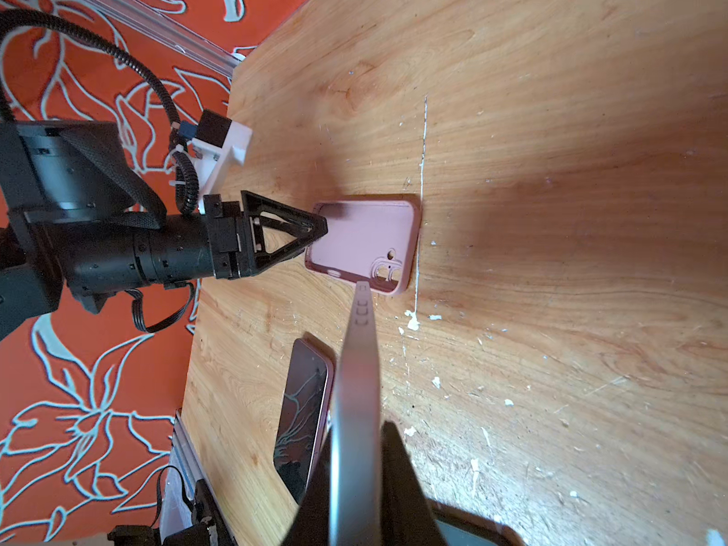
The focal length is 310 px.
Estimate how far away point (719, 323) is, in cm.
12.8
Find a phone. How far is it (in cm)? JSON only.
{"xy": [305, 396], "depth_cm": 32.2}
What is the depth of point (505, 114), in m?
0.205
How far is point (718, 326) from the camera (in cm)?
12.8
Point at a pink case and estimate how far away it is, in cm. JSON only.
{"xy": [365, 249], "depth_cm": 29.1}
